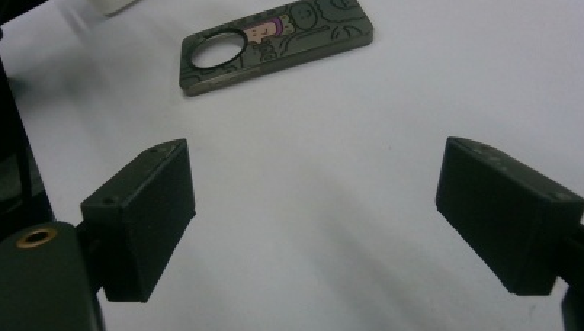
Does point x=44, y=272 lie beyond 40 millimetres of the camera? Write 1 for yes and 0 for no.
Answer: 1
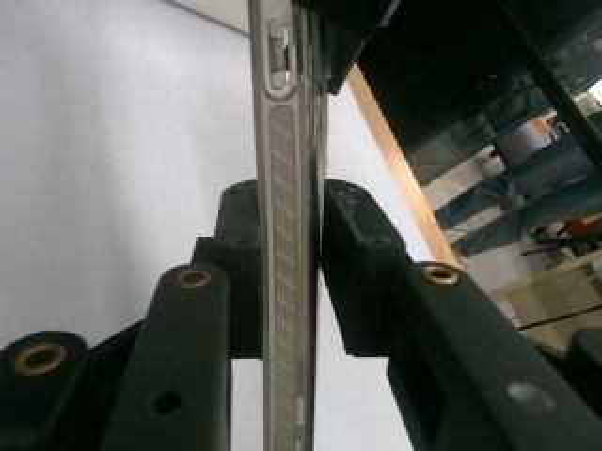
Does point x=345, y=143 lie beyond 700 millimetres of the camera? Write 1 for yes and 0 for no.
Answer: 0
